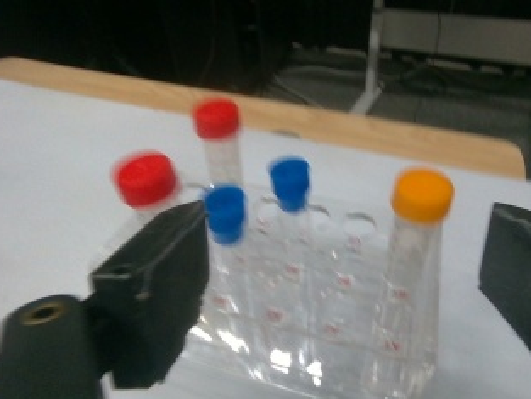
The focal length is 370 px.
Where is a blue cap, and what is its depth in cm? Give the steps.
Position in the image: (287, 168)
Opposite edges: (288, 158), (292, 210)
Size in the image = sqrt((292 - 288)^2 + (210 - 158)^2) = 52 px
Real size ≈ 2.2 cm
Depth = focal length * real size / size in the image = 370 * 2.2 / 52 = 15.7 cm
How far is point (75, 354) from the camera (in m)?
0.050
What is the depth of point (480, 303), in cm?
23.2
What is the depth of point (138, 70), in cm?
154.0
